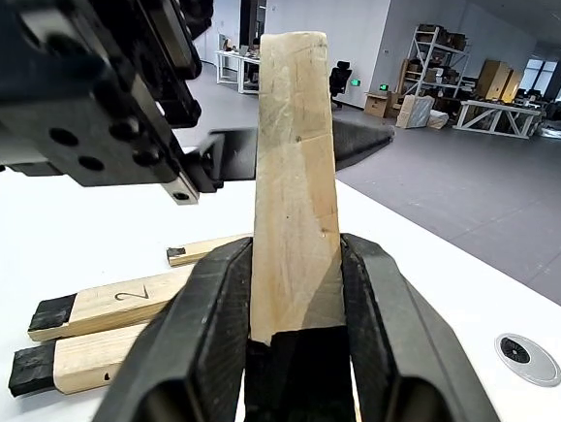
The spot at pixel [362, 202] sits 0.554 m from the camera.
Relative to the camera, the crossbar at [296, 175] sits at a depth of 0.104 m.
The distance separating the crossbar at [296, 175] and the spot at pixel [111, 363] is roughly 0.197 m.
The actual distance between the spot at pixel [151, 270] and the spot at pixel [382, 302] is close to 0.320 m.
Looking through the camera, the spot at pixel [266, 83] is about 0.123 m away.
The camera depth at the spot at pixel [382, 302] is 0.061 m.
With the spot at pixel [111, 363] set to zero depth, the spot at pixel [151, 270] sits at 0.128 m.
